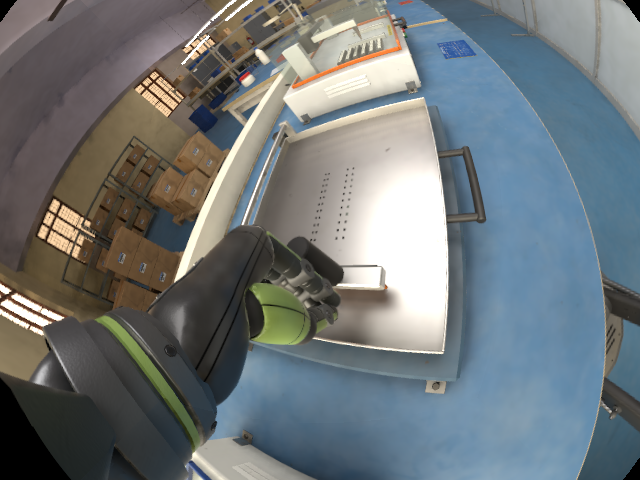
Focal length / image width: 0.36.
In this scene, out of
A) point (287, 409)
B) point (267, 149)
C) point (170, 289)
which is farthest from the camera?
point (267, 149)

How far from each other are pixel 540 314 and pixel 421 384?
168mm

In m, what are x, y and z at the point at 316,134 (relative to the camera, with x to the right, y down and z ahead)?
(-0.007, -0.217, 0.447)

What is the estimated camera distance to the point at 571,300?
155 mm

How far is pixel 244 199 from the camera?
596mm

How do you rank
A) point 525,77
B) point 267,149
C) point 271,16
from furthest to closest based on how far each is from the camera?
point 271,16 → point 525,77 → point 267,149

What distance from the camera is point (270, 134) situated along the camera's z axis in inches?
28.00

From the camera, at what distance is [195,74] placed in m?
4.96

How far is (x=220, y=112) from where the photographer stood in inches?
204.75

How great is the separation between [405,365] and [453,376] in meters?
0.05

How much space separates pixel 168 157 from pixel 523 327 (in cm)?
708.7

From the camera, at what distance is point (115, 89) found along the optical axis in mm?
3143

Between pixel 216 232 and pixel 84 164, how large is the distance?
6022 millimetres

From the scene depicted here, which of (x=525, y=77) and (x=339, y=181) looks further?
(x=525, y=77)

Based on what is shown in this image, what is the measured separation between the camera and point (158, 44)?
148.81 inches

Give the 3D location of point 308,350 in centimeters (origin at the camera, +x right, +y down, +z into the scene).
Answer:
(-1.5, 14.1, 27.4)

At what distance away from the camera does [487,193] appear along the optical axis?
275 mm

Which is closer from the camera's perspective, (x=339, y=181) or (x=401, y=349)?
(x=401, y=349)

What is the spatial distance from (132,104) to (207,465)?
7328 mm

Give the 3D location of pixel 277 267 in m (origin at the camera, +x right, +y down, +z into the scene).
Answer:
(-0.028, 0.018, 0.152)

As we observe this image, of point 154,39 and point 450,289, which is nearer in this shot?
point 450,289

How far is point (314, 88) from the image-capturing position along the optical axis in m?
0.52

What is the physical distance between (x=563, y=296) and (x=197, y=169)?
3112 millimetres
